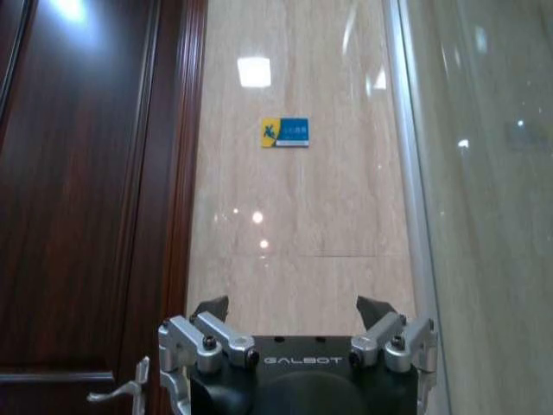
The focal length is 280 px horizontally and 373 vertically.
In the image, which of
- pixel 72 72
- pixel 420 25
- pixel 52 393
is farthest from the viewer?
pixel 72 72

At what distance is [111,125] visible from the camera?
2.617 feet

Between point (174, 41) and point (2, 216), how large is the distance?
0.582 meters

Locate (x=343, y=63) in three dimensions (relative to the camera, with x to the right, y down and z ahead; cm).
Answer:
(16.9, -29.9, 75.5)

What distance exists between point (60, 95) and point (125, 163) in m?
0.273

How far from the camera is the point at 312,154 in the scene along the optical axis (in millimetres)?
669

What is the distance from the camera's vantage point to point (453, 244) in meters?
0.545

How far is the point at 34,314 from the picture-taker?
676mm

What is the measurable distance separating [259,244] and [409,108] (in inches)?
17.14

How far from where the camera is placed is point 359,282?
1.988 ft

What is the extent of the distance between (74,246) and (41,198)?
0.486 feet

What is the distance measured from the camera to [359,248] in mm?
623

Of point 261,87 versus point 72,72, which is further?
point 72,72

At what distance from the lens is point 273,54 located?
2.467 ft

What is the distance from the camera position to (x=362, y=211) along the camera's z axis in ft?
2.110

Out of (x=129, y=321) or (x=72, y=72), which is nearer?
(x=129, y=321)

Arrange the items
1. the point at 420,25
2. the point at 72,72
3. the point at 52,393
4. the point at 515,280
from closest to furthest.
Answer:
the point at 515,280
the point at 52,393
the point at 420,25
the point at 72,72

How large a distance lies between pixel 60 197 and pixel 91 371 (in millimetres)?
354

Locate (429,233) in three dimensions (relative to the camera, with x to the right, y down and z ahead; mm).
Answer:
(319, 33, 601)

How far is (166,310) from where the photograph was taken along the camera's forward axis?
57.1 centimetres

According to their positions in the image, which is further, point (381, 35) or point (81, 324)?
point (381, 35)

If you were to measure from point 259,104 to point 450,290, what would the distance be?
51.8cm

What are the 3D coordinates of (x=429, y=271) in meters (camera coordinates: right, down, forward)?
(0.310, 0.091, 0.584)
